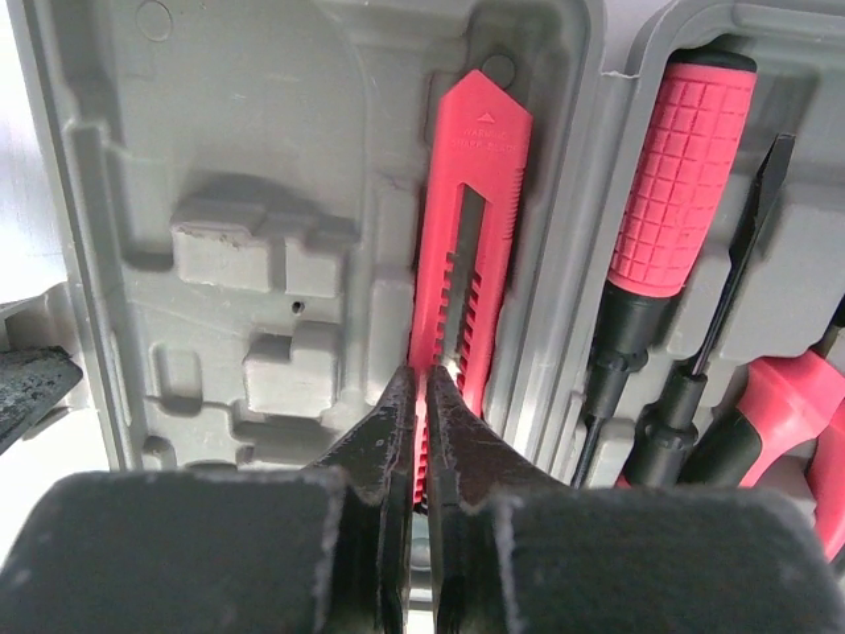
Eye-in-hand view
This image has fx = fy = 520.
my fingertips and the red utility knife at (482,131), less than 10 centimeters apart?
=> yes
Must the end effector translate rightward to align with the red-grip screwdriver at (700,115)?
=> yes
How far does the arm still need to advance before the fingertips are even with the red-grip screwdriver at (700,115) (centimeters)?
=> 2.1 centimeters
